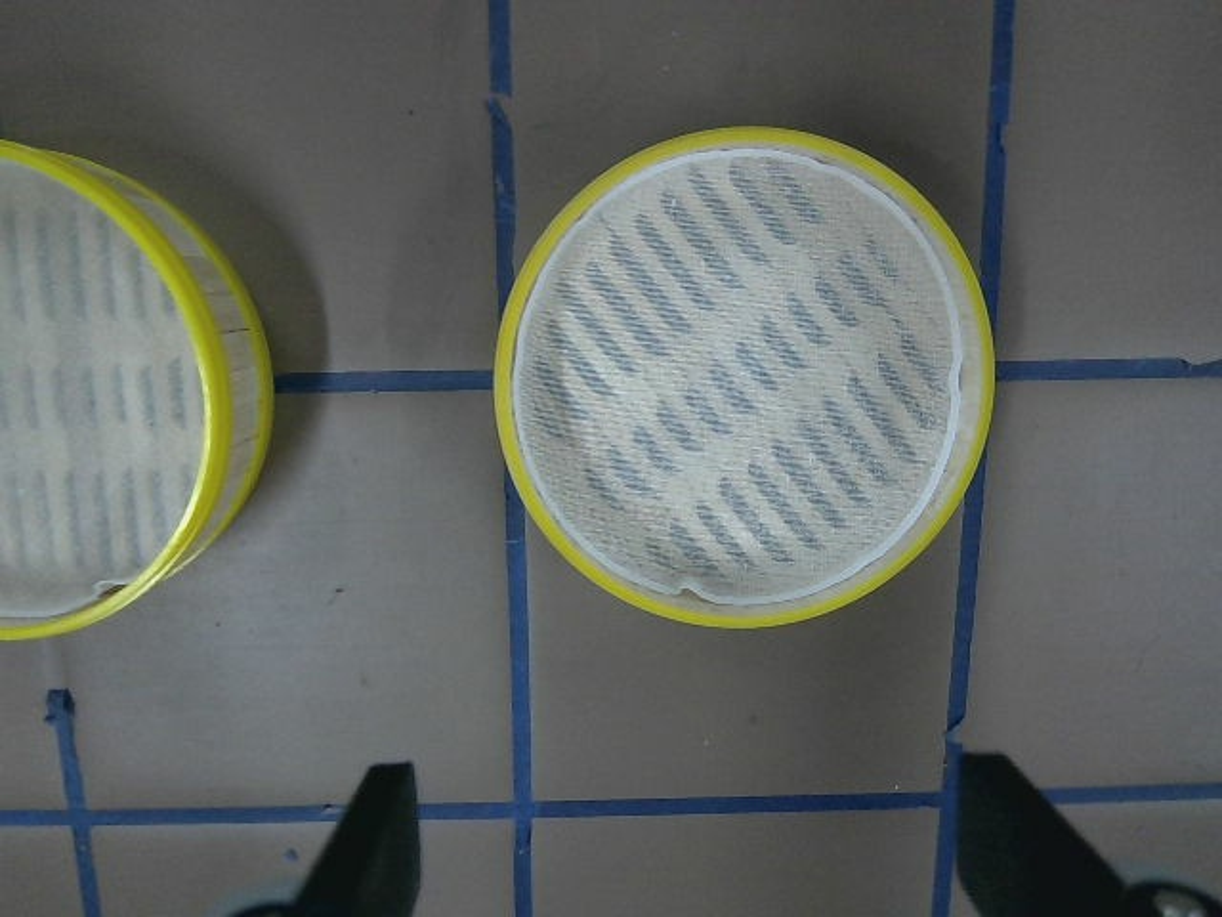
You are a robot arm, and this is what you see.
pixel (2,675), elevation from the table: 0.0cm
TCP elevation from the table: 30.1cm
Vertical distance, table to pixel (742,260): 2.1cm
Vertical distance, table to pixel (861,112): 0.0cm
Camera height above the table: 44.6cm
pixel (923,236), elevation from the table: 4.2cm
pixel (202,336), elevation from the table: 6.5cm
